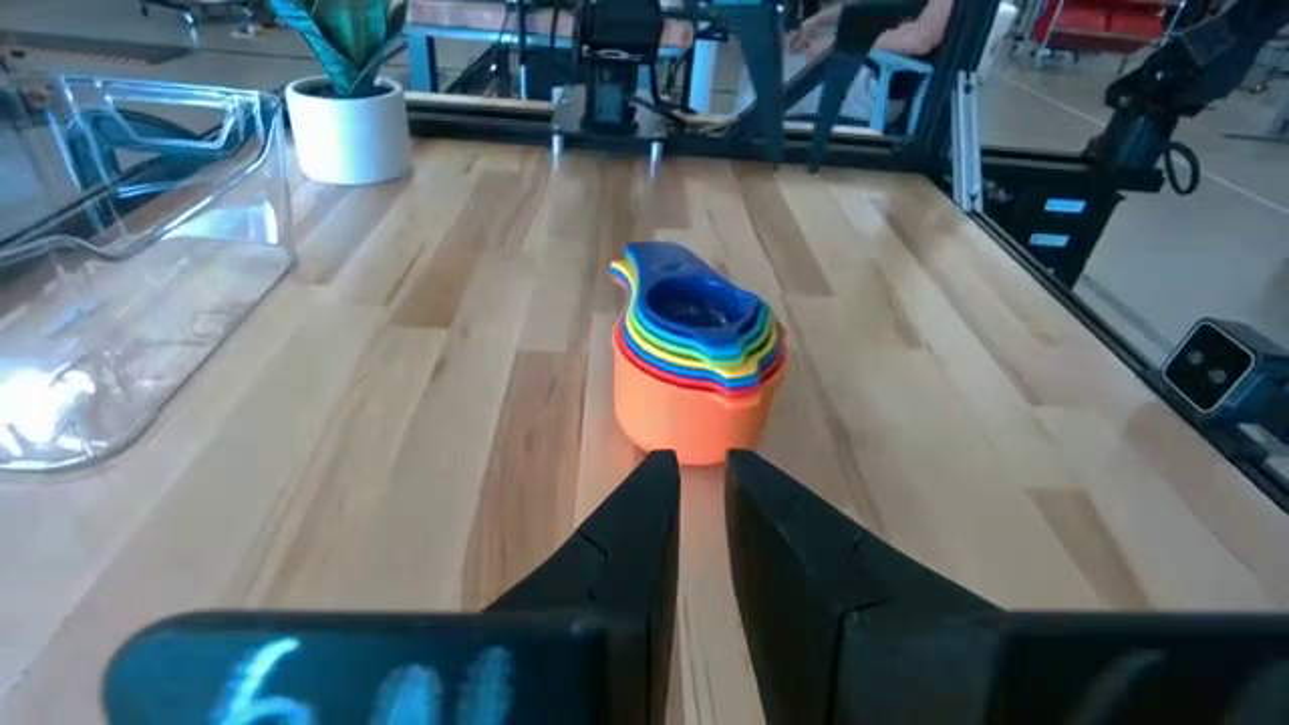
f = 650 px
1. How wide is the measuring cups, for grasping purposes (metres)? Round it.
Approx. 0.08 m
